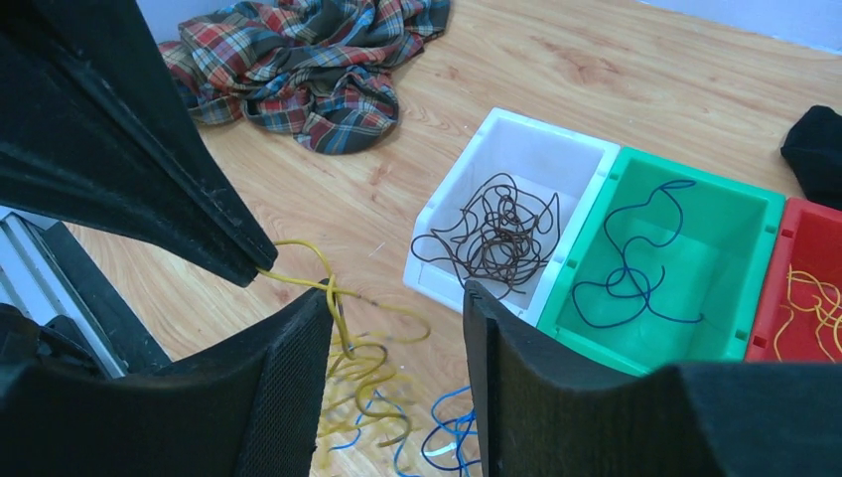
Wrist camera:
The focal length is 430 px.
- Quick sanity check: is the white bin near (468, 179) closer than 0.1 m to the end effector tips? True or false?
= false
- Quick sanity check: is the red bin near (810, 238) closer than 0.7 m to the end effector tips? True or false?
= true
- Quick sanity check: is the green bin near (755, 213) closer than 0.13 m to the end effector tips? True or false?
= false
